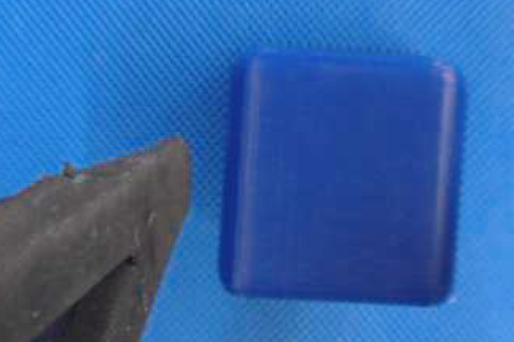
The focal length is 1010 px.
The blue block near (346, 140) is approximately 0.034 m in width.
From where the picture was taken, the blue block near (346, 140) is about 0.151 m away.
